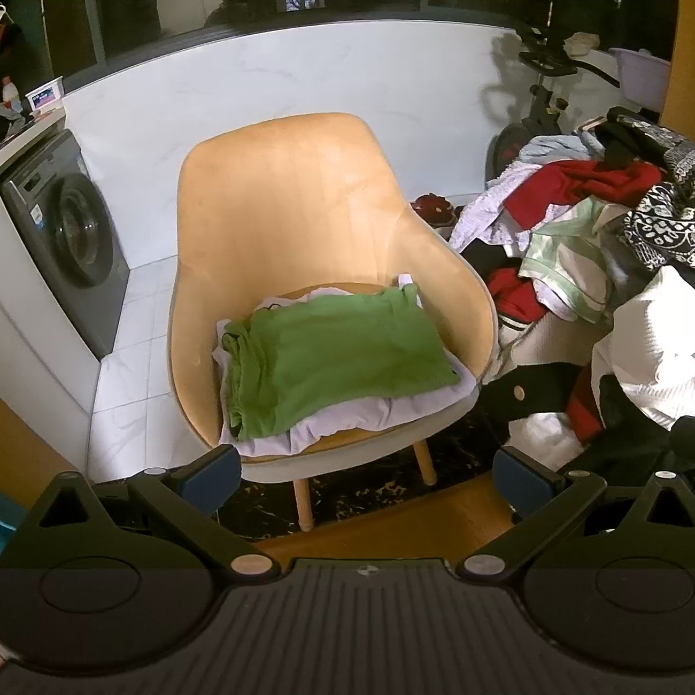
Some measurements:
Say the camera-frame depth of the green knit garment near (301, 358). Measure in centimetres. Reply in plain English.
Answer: Depth: 64 cm.
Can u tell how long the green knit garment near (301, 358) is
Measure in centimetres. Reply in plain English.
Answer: 37 cm end to end.
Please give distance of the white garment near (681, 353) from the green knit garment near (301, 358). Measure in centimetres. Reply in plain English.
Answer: Around 55 cm.
